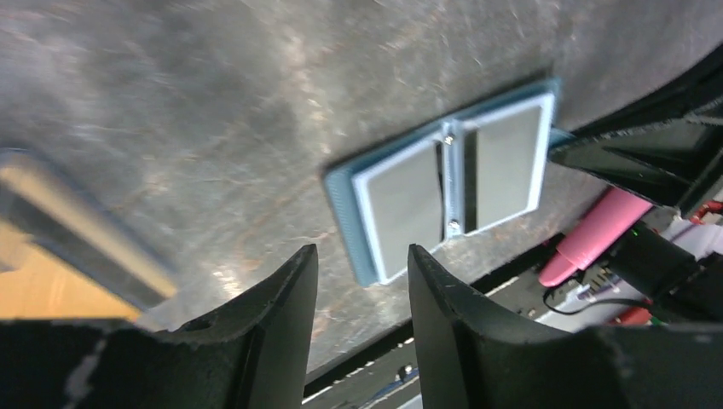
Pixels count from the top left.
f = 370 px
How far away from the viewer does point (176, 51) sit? Approximately 13.8 cm
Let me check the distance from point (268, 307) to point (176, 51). Approximately 11.0 cm
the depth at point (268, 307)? Approximately 8.4 cm
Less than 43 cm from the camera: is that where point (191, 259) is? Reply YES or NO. YES
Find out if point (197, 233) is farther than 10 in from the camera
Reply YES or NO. NO
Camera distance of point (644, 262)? Approximately 38.4 cm
